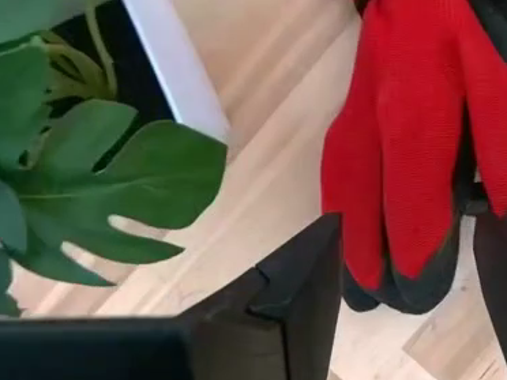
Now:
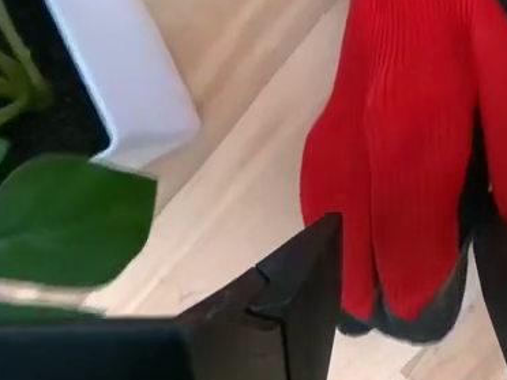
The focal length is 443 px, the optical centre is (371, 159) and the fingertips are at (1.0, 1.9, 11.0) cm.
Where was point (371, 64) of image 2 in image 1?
[380, 76]
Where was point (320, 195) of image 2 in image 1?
[336, 185]
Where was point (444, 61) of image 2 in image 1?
[439, 69]
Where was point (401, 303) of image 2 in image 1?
[407, 261]
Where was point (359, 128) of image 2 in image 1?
[372, 125]
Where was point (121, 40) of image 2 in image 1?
[177, 54]
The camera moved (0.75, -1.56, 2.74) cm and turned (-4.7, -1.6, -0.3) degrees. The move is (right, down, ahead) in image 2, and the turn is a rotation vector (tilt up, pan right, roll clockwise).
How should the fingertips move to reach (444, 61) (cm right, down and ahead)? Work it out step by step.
In image 1: (439, 69)
Lens distortion: small
Without the rotation = (439, 69) rotated by (4.7, 1.6, 0.3) degrees = (454, 30)
Shift in y = 30 - 61 = -31 px
Pixels from centre = 30 - 159 = -129 px
Depth = (focal length * move down - pixels from centre * move ahead) / shift = (443 * (-1.56) - (-129) * 2.74) / (-31) = (-691.08 - (-353.46)) / (-31) = -337.62 / (-31) = 10.9 cm
Right of the camera = (x - centre x) * depth / focal length = (444 - 371) * 10.9 / 443 = 1.8 cm
Down from the camera = (y - centre y) * depth / focal length = (61 - 159) * 10.9 / 443 = -2.4 cm
From the fingertips = (right, down, depth) - fingertips = (1.8, -2.4, 10.9) - (1.0, 1.9, 11.0) = (0.8, -4.3, -0.1) cm
Would the fingertips close on that exact spot? no
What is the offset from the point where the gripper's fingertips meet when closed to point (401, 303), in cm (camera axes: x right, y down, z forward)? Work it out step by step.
In image 1: (407, 261)
Lens distortion: small
Without the rotation = (407, 261) rotated by (4.7, 1.6, 0.3) degrees = (418, 224)
Shift in y = 224 - 303 = -79 px
Pixels from centre = 224 - 159 = 65 px
Depth = (focal length * move down - pixels from centre * move ahead) / shift = (443 * (-1.56) - 65 * 2.74) / (-79) = (-691.08 - 178.1) / (-79) = -869.18 / (-79) = 11.0 cm
Right of the camera = (x - centre x) * depth / focal length = (401 - 371) * 11.0 / 443 = 0.7 cm
Down from the camera = (y - centre y) * depth / focal length = (303 - 159) * 11.0 / 443 = 3.6 cm
From the fingertips = (right, down, depth) - fingertips = (0.7, 3.6, 11.0) - (1.0, 1.9, 11.0) = (-0.3, 1.7, 0.0) cm
Would the fingertips close on that exact spot? maybe
